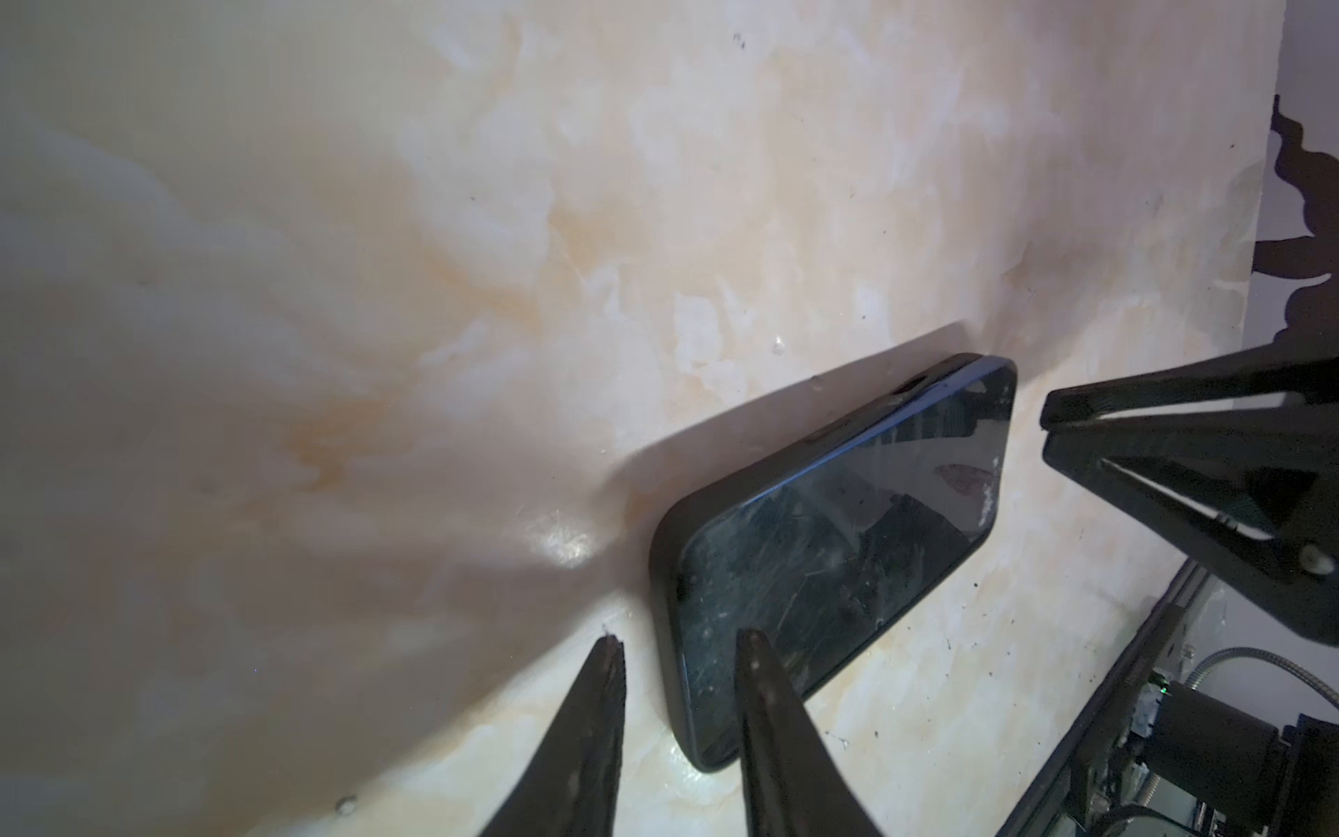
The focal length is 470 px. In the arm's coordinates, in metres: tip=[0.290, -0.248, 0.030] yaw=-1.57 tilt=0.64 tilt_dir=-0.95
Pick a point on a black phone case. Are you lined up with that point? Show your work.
Black phone case: pixel (664, 552)
Spot straight below the gripper: (627, 617)
Gap right in the picture ≈ 0.004 m
Gap up in the picture ≈ 0.018 m
Picture right, in the arm's axes = (cos(yaw), sin(yaw)) = (cos(-1.57), sin(-1.57)) = (0.001, -1.000)
Picture up, in the arm's axes = (-sin(yaw), cos(yaw)) = (1.000, 0.001)
Move = gap right × picture right + gap up × picture up = 0.004 × (0.001, -1.000) + 0.018 × (1.000, 0.001) = (0.018, -0.004) m
Target = tip + move = (0.290, -0.248) + (0.018, -0.004) = (0.308, -0.252) m
Distance to move = √(0.018² + (-0.004)²) = 0.018 m
Lined up (within 0.02 m)? 0.018 < 0.02, so yes
